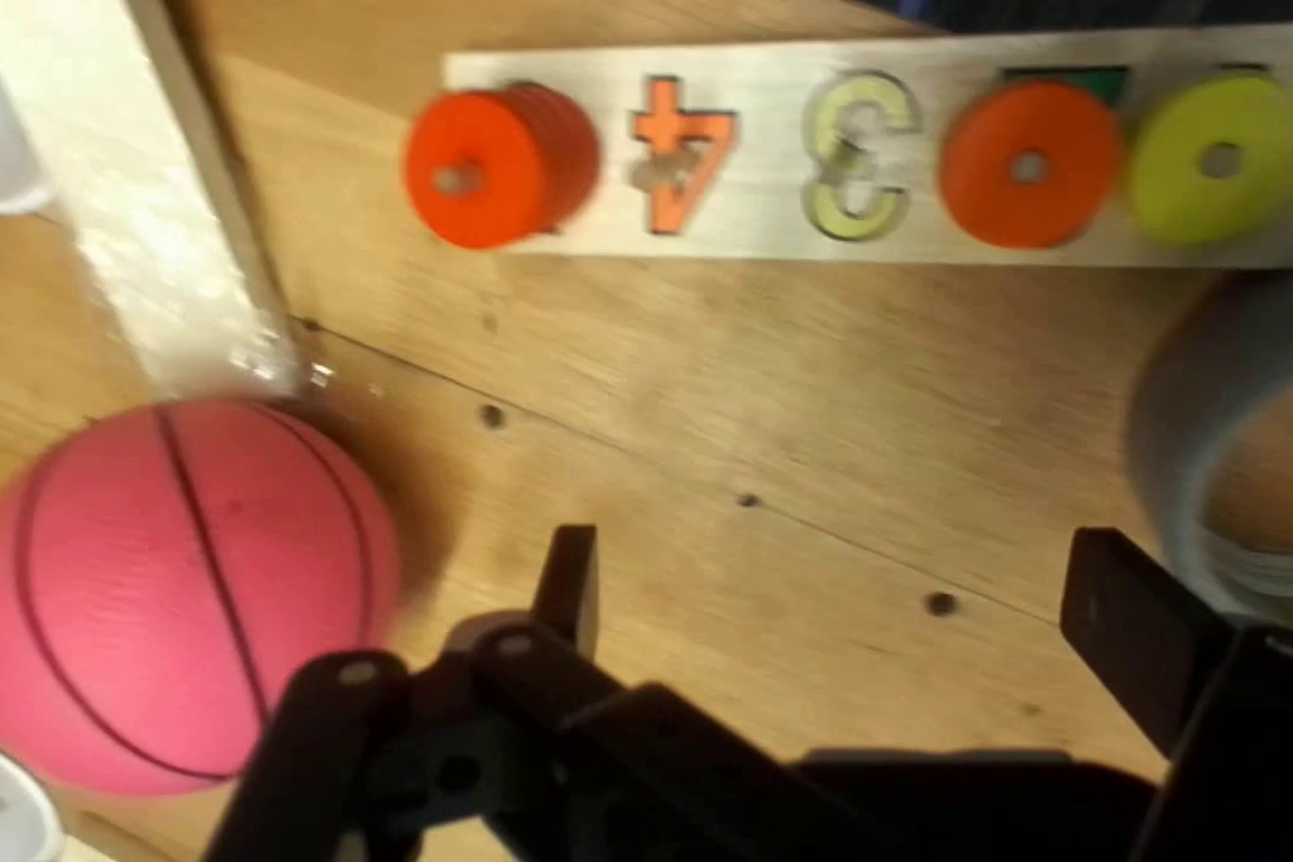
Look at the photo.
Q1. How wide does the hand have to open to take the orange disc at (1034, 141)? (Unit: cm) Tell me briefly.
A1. About 3.7cm, judging by the image.

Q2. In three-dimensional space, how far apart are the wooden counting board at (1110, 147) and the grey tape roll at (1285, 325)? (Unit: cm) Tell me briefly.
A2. Roughly 5.4cm.

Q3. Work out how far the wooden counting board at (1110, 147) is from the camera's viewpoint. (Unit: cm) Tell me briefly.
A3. Close to 18.7cm.

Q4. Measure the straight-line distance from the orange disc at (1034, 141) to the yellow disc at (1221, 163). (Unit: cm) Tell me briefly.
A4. Estimated: 4.2cm.

